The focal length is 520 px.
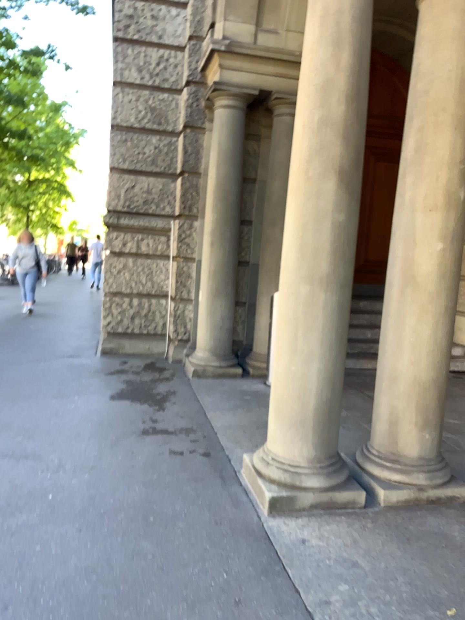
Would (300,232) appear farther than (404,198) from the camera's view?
No

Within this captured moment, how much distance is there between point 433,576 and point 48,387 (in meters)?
3.77

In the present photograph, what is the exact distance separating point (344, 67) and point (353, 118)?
267 millimetres

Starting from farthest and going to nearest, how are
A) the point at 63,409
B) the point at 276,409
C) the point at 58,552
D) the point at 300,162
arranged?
1. the point at 63,409
2. the point at 276,409
3. the point at 300,162
4. the point at 58,552

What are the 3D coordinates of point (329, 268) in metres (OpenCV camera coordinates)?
(0.52, -0.21, 2.85)

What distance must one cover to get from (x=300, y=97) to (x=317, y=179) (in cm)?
45

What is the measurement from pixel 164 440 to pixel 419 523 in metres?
1.82

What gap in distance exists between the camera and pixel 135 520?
269cm

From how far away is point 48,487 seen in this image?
3.01 meters

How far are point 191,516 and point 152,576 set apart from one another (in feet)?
1.77

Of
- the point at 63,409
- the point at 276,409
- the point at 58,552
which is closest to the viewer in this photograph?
the point at 58,552

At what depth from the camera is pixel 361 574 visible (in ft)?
7.63

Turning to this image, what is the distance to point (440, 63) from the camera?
114 inches

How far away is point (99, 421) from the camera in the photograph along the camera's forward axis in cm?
415

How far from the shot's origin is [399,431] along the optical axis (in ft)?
10.3

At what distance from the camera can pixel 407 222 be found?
3029 millimetres

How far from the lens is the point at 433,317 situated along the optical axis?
9.76ft

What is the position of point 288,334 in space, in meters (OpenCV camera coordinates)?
(0.31, 0.15, 2.92)

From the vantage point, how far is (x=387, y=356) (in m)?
3.16

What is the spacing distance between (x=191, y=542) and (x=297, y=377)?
1.00m

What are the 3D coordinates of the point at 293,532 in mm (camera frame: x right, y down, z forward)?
(301, 1135, 2641)
